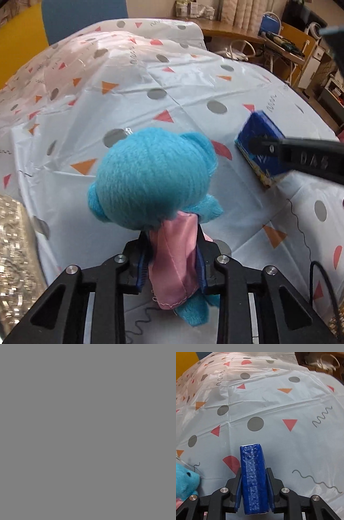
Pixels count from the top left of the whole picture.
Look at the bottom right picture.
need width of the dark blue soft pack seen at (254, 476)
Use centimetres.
I'd say 2 cm.

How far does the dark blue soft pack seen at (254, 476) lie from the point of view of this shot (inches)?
4 in from the camera.

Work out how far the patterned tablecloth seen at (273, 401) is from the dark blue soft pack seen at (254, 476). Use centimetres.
I get 17 cm.

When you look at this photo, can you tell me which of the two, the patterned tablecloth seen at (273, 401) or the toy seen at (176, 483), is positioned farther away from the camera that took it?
The more distant is the patterned tablecloth.

